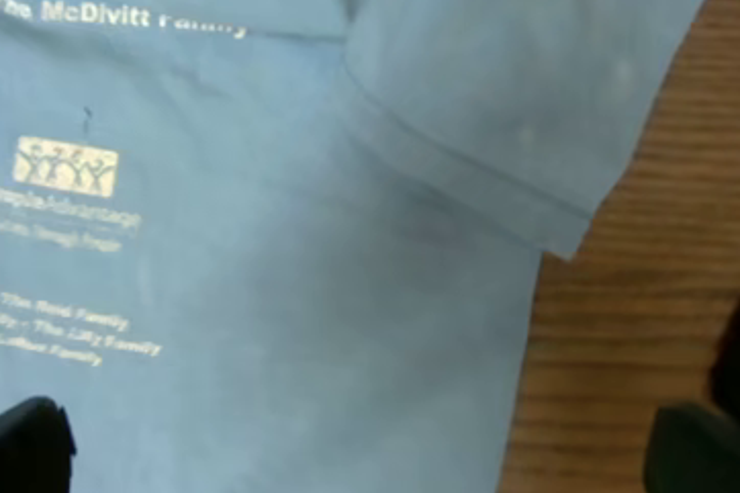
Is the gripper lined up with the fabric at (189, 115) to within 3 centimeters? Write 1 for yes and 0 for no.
0

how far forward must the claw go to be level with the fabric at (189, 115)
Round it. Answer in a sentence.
The forward distance from the fingertips along the approach axis to the fabric at (189, 115) is 6 inches.

